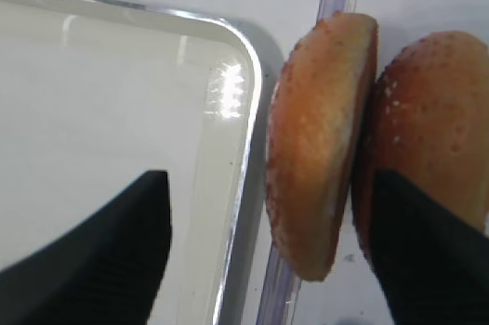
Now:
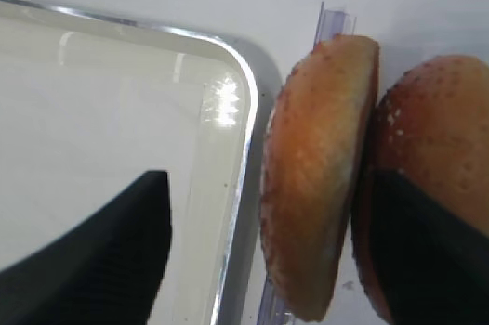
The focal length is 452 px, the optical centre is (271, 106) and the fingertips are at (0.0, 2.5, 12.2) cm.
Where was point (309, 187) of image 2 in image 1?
[311, 150]
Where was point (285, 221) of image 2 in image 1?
[289, 183]
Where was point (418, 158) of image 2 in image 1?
[413, 125]
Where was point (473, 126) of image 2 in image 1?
[464, 93]
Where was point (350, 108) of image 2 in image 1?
[349, 76]
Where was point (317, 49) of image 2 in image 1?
[319, 26]
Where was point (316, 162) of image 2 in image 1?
[317, 126]
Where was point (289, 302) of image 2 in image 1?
[293, 260]
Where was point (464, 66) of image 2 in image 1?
[457, 40]
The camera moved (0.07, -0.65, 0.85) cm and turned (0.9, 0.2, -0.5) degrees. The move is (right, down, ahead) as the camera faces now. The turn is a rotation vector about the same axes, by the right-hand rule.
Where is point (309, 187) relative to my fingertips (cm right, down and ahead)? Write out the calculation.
Same point in image 1: (311, 150)
Lens distortion: small
Without the rotation = (311, 150) rotated by (-0.9, -0.2, 0.5) degrees = (309, 158)
Parallax in y = 158 − 187 = -29 px
Pixels from centre = 158 − 106 = 52 px
Depth = (focal length × move down − pixels from centre × move ahead) / parallax = (452 × (-0.65) − 52 × 0.85) / (-29) = (-293.8 − 44.2) / (-29) = -338 / (-29) = 11.7 cm
Right of the camera = (x − centre x) × depth / focal length = (309 − 271) × 11.7 / 452 = 1.0 cm
Down from the camera = (y − centre y) × depth / focal length = (187 − 106) × 11.7 / 452 = 2.1 cm
Offset = (right, down, depth) − fingertips = (1.0, 2.1, 11.7) − (0.0, 2.5, 12.2) = (1.0, -0.4, -0.5) cm
Between the fingers? yes
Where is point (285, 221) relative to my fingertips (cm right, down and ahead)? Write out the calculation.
Same point in image 1: (289, 183)
Lens distortion: small
Without the rotation = (289, 183) rotated by (-0.9, -0.2, 0.5) degrees = (287, 190)
Parallax in y = 190 − 221 = -31 px
Pixels from centre = 190 − 106 = 84 px
Depth = (focal length × move down − pixels from centre × move ahead) / parallax = (452 × (-0.65) − 84 × 0.85) / (-31) = (-293.8 − 71.4) / (-31) = -365.2 / (-31) = 11.8 cm
Right of the camera = (x − centre x) × depth / focal length = (285 − 271) × 11.8 / 452 = 0.4 cm
Down from the camera = (y − centre y) × depth / focal length = (221 − 106) × 11.8 / 452 = 3.0 cm
Offset = (right, down, depth) − fingertips = (0.4, 3.0, 11.8) − (0.0, 2.5, 12.2) = (0.4, 0.5, -0.4) cm
Between the fingers? yes
